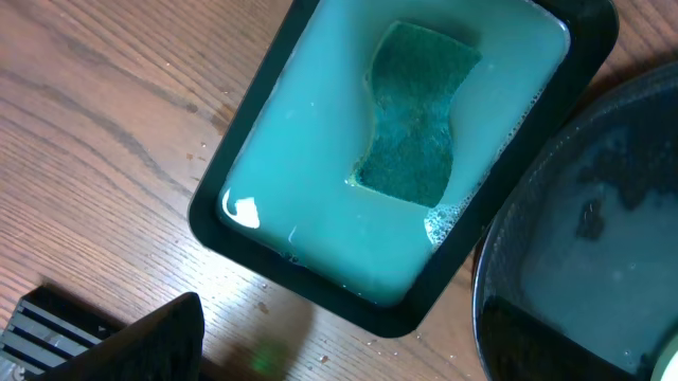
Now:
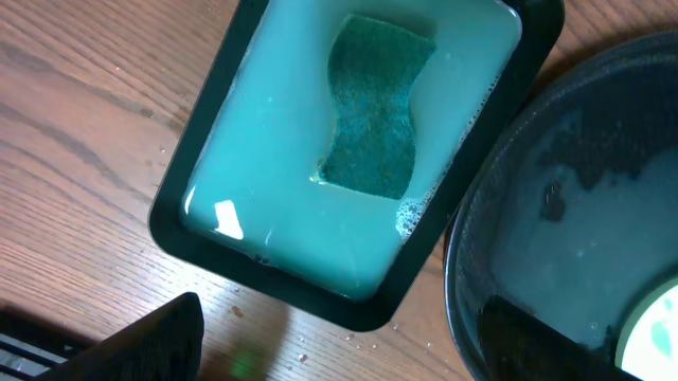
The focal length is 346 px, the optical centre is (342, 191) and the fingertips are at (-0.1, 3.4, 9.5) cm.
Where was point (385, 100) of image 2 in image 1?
[426, 107]
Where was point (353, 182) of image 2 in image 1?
[388, 187]
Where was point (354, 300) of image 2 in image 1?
[380, 305]
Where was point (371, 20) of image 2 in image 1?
[417, 28]
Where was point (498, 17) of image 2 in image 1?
[546, 30]
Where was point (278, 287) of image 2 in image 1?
[304, 286]
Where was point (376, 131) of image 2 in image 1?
[415, 138]
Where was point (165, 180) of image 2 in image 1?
[207, 174]
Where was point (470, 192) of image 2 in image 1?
[507, 204]
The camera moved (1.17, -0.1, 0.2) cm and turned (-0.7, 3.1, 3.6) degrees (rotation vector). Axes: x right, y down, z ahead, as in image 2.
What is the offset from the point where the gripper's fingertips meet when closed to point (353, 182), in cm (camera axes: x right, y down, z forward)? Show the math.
Match in image 1: (388, 187)
Lens distortion: small
With the camera's turn undone = (388, 187) rotated by (0.7, -3.1, -3.6) degrees = (369, 181)
Shift in x = 369 - 353 = 16 px
Pixels from centre = 369 - 342 = 27 px
Depth = (focal length * move right - pixels from centre * move ahead) / shift = (346 * 1.17 - 27 * 0.2) / 16 = (404.82 - 5.4) / 16 = 399.42 / 16 = 25.0 cm
Right of the camera = (x - centre x) * depth / focal length = (353 - 342) * 25.0 / 346 = 0.8 cm
Down from the camera = (y - centre y) * depth / focal length = (182 - 191) * 25.0 / 346 = -0.7 cm
From the fingertips = (right, down, depth) - fingertips = (0.8, -0.7, 25.0) - (-0.1, 3.4, 9.5) = (0.9, -4.1, 15.5) cm
Would closing now pinch that exact spot? no
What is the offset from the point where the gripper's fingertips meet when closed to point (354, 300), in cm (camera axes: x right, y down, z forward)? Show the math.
Match in image 1: (380, 305)
Lens distortion: small
With the camera's turn undone = (380, 305) rotated by (0.7, -3.1, -3.6) degrees = (368, 298)
Shift in x = 368 - 354 = 14 px
Pixels from centre = 368 - 342 = 26 px
Depth = (focal length * move right - pixels from centre * move ahead) / shift = (346 * 1.17 - 26 * 0.2) / 14 = (404.82 - 5.2) / 14 = 399.62 / 14 = 28.5 cm
Right of the camera = (x - centre x) * depth / focal length = (354 - 342) * 28.5 / 346 = 1.0 cm
Down from the camera = (y - centre y) * depth / focal length = (300 - 191) * 28.5 / 346 = 9.0 cm
From the fingertips = (right, down, depth) - fingertips = (1.0, 9.0, 28.5) - (-0.1, 3.4, 9.5) = (1.1, 5.6, 19.0) cm
Would closing now pinch that exact spot? no
